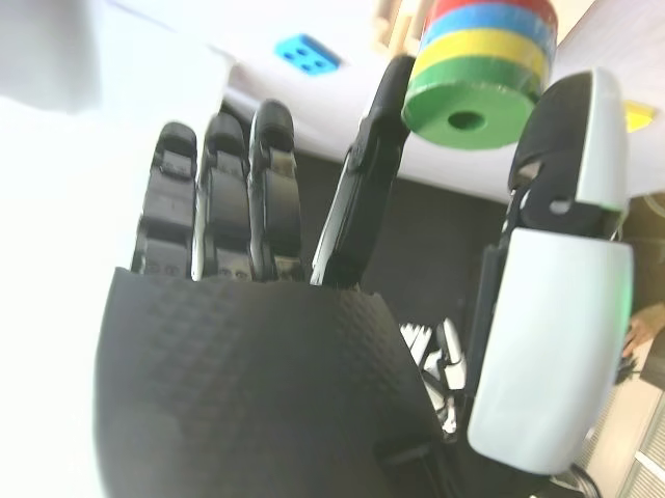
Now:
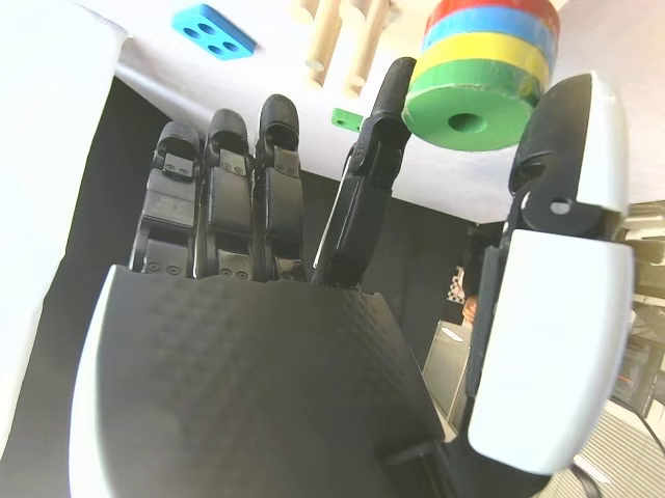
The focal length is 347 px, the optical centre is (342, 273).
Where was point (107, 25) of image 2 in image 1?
[221, 55]
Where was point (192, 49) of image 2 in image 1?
[290, 70]
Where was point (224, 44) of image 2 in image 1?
[315, 62]
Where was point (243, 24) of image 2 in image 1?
[332, 45]
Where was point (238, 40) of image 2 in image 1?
[326, 58]
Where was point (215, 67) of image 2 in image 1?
[303, 82]
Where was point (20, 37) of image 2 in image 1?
[158, 71]
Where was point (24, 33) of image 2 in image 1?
[161, 67]
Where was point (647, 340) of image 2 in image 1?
out of view
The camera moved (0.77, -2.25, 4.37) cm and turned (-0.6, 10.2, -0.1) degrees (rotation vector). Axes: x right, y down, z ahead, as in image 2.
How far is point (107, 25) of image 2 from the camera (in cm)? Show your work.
In image 1: (221, 55)
Lens distortion: too large to triangulate
Estimated depth ~ 25.4 cm
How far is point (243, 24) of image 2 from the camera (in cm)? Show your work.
In image 1: (332, 45)
Lens distortion: too large to triangulate
Estimated depth ~ 21.1 cm
